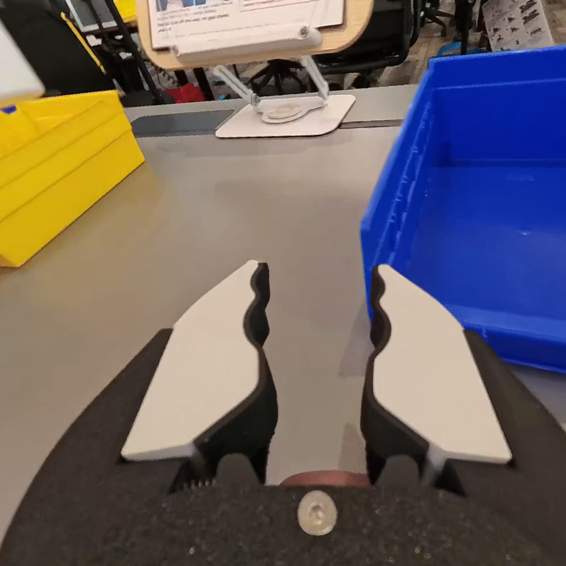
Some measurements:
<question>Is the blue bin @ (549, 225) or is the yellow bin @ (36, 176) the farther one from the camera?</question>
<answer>The yellow bin.</answer>
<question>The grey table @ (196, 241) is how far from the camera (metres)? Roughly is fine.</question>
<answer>Approx. 0.38 m.</answer>
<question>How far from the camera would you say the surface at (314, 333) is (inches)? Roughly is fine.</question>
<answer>Approx. 10 in.</answer>
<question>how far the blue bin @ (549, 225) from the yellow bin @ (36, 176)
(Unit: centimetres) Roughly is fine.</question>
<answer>Approx. 56 cm.</answer>
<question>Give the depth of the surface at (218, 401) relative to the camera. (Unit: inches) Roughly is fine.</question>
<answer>Approx. 3 in.</answer>
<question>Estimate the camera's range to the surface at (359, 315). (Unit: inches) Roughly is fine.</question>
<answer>Approx. 10 in.</answer>
